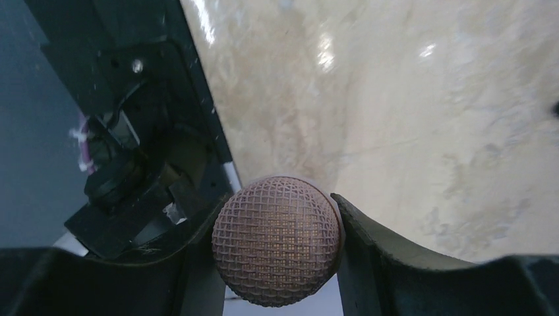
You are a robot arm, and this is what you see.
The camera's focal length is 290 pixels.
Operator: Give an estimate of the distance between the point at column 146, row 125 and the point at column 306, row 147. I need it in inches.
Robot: Somewhere around 6 in.
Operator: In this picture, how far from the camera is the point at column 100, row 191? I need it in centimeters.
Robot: Looks like 16 cm.
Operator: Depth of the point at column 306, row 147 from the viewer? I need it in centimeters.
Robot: The camera is 30 cm from the point at column 306, row 147.
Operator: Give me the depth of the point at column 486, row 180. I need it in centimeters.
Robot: That's 32 cm.
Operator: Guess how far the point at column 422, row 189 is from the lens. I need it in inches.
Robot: I'd say 13 in.
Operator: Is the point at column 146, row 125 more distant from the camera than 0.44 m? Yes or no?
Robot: no
